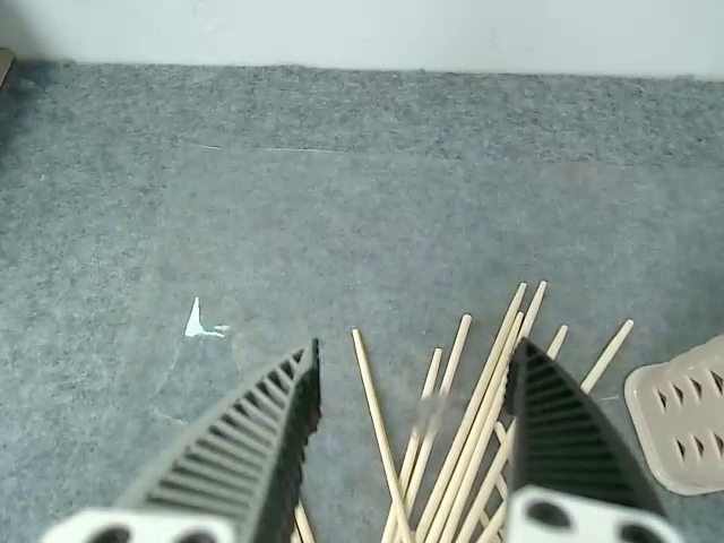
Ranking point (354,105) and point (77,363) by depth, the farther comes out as point (354,105).
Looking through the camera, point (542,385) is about 11.1 cm away.
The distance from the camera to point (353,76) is 42.8 cm.
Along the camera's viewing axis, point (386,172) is 38.6 cm out.
